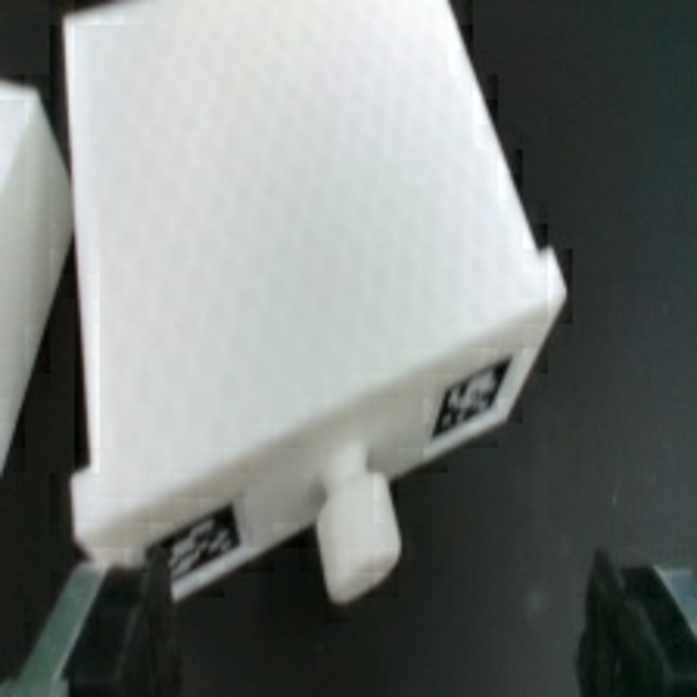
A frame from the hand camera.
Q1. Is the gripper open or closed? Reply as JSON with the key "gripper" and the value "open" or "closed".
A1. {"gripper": "open"}

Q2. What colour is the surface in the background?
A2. Black or dark grey

Q3. How far away does the knob at (353, 530) sit from the point where this was shot? No need to be exact.
A3. 118 mm

Q4. The surface at (350, 300) vs the surface at (561, 132): is the first one nearer the camera? Write 1 for yes and 0 for no.
A4. 1

Q5. What's the camera depth reading for the surface at (126, 378)? No need to be exact.
A5. 106 mm

Q6. Distance of the white drawer box at (297, 266) relative to the knob at (353, 530)? No need to be exact.
A6. 38 mm

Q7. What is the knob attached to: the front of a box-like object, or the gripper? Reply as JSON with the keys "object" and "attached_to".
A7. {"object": "knob", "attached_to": "front of a box-like object"}

